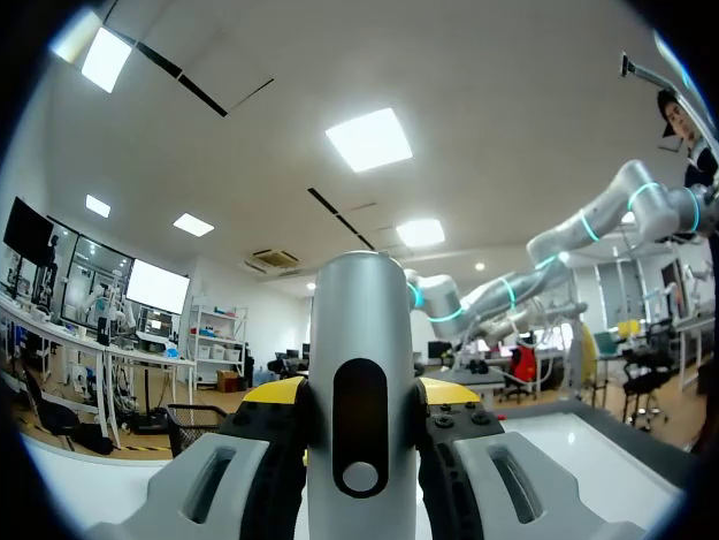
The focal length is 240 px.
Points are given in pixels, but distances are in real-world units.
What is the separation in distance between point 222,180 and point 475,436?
296.7 cm

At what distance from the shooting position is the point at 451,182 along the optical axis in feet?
7.82

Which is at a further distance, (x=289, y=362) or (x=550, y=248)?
(x=289, y=362)

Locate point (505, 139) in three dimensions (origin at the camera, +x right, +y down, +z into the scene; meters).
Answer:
(1.326, -1.207, 1.705)

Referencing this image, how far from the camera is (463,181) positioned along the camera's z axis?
2.34 metres

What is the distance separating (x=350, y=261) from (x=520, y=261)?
194.38 inches

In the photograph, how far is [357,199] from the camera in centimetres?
276.8

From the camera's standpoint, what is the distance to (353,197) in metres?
2.74

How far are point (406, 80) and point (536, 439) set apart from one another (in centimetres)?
199.9

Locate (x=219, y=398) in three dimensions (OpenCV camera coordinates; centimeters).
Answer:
(-219.1, 197.3, 292.5)

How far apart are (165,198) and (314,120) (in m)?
2.40

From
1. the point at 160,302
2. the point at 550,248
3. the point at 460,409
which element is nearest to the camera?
the point at 460,409

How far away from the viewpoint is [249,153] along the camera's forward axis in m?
2.01

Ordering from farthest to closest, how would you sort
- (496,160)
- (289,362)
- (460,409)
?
(289,362)
(496,160)
(460,409)

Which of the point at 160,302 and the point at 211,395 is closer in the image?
the point at 160,302

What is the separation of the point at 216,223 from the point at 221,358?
2.53 m

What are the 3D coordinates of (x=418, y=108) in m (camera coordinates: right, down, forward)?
(0.453, -1.280, 1.582)

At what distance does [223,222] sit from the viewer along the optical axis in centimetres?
314.8

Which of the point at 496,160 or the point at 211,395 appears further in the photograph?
the point at 211,395

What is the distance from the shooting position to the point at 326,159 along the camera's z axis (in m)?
2.17

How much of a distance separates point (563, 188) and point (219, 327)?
20.006ft

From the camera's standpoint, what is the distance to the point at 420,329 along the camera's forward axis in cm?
475.0

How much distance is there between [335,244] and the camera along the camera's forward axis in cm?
386.1
